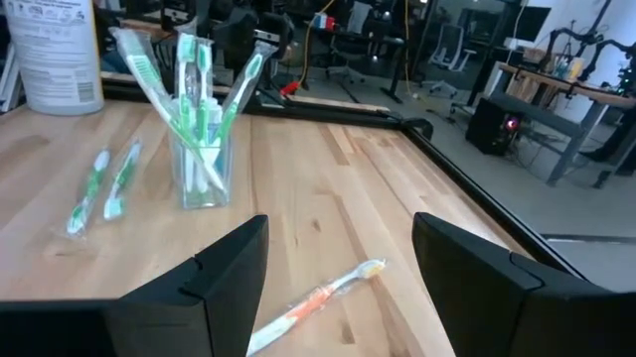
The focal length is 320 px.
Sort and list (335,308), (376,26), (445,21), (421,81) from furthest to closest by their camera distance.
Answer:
(421,81), (445,21), (376,26), (335,308)

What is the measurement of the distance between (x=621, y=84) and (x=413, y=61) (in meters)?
2.698

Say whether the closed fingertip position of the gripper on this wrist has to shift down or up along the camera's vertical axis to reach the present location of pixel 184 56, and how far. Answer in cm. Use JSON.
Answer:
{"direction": "up", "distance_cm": 14.9}

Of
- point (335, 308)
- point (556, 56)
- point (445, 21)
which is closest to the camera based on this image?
point (335, 308)

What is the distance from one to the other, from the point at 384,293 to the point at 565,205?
9.594 ft

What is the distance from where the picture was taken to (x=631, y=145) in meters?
2.946

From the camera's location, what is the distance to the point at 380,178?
530 millimetres

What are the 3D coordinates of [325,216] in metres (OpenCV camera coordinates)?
(0.012, 0.051, 0.410)

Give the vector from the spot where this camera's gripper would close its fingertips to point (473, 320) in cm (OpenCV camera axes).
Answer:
(2.8, 1.7, -3.0)

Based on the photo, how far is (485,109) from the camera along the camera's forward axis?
128.39 inches

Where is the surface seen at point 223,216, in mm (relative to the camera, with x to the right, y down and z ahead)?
(-106, 46, 371)

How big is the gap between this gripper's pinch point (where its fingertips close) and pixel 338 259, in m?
0.245

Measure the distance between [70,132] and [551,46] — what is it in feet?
13.761

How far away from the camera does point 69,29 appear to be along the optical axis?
1.538 feet

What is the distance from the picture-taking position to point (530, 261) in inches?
2.91

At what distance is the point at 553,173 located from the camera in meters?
2.928

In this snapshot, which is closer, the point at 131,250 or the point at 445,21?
the point at 131,250

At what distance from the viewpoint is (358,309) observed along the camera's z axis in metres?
0.290

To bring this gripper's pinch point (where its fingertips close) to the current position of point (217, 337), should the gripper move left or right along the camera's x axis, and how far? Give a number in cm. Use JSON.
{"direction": "left", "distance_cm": 3.1}

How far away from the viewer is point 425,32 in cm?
480.9

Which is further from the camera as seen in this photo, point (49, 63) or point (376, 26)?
point (376, 26)

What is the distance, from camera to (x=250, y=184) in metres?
0.442

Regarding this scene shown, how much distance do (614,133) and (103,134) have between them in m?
4.076

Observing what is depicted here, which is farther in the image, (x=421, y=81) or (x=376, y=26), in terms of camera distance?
(x=421, y=81)

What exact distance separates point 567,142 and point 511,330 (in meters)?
3.719

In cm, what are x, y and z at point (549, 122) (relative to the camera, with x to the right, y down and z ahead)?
(207.9, -48.0, 286.0)

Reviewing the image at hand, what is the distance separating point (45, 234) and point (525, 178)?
3.316 meters
